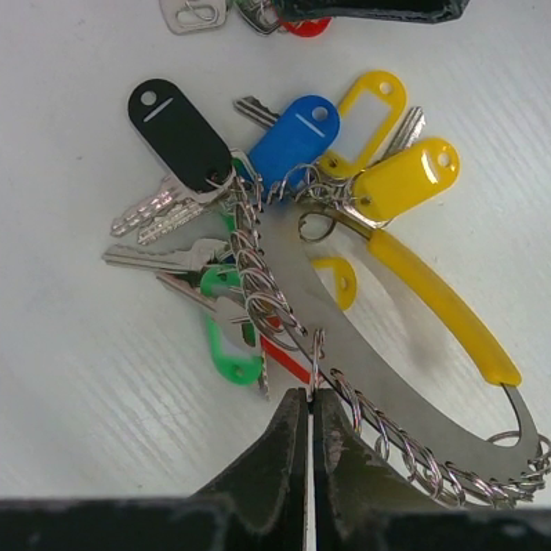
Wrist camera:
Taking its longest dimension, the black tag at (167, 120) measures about 4.8 centimetres.
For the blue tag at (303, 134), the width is 2.0 centimetres.
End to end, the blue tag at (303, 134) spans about 4.0 centimetres.
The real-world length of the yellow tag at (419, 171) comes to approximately 4.9 centimetres.
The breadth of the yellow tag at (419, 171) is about 2.1 centimetres.
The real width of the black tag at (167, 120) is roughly 2.2 centimetres.
